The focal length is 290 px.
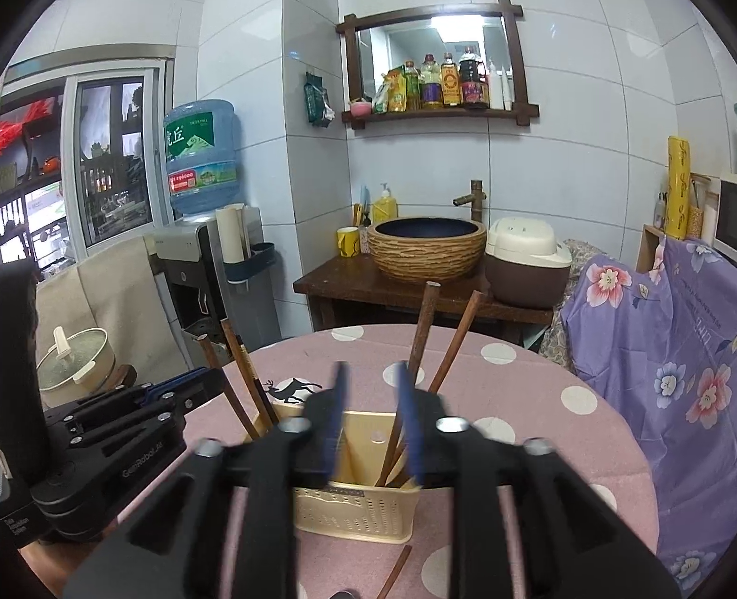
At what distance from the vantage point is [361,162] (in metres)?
1.14

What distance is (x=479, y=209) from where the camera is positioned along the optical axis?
95.9cm

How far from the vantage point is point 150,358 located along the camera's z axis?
88.7cm

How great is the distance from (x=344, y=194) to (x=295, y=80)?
0.53 m

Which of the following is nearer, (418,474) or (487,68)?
(418,474)

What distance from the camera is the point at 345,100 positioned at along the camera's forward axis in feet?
3.39

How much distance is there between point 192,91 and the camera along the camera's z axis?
825 millimetres

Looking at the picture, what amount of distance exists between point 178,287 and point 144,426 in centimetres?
104.6

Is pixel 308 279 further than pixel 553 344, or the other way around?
pixel 308 279

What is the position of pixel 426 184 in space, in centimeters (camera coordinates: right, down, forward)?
(23.1, -45.7, 107.6)

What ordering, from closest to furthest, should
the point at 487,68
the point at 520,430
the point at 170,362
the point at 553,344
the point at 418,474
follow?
1. the point at 418,474
2. the point at 520,430
3. the point at 553,344
4. the point at 487,68
5. the point at 170,362

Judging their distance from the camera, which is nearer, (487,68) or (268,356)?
(268,356)

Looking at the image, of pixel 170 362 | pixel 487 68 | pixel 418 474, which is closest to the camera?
pixel 418 474

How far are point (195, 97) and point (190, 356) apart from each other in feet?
3.71

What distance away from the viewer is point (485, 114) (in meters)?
0.81

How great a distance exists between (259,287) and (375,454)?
0.90 m

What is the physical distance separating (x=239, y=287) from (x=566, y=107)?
4.425 ft

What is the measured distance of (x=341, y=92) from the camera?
1.01 metres

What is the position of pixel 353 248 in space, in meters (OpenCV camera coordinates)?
(-0.059, -0.203, 1.140)

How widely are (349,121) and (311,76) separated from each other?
0.893ft

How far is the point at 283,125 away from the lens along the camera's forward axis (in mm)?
779

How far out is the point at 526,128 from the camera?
816mm

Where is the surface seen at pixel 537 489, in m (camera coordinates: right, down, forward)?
(0.039, 0.044, 0.048)
